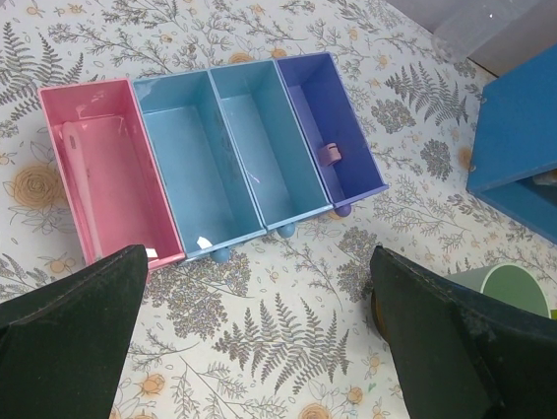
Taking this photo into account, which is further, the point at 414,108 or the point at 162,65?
the point at 414,108

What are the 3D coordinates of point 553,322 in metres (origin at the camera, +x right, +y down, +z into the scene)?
(0.057, 0.023, 0.082)

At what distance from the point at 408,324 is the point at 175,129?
0.353 meters

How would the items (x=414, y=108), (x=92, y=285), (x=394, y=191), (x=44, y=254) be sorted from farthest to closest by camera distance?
1. (x=414, y=108)
2. (x=394, y=191)
3. (x=44, y=254)
4. (x=92, y=285)

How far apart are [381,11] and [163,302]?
1.706ft

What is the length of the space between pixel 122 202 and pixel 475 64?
602 millimetres

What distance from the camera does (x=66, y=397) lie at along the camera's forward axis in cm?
8.8

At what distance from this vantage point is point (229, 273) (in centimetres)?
40.5

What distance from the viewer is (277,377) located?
0.400m

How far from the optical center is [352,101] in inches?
20.66

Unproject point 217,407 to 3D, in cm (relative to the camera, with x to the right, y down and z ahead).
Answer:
(-5.9, 19.2, 37.1)

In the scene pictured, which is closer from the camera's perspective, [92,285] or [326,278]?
[92,285]

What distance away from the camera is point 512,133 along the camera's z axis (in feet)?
1.758

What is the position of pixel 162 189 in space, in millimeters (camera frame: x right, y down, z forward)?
(-99, -17, 326)

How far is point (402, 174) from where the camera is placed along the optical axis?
20.83 inches

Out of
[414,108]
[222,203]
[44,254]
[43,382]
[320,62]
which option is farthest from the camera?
[414,108]

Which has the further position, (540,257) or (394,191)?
(540,257)

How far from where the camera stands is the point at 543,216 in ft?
1.993

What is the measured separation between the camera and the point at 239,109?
0.448 metres

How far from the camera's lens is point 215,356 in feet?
1.247

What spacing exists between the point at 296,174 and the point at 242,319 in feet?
0.539

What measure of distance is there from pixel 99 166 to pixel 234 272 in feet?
0.568

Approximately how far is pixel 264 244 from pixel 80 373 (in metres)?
0.335
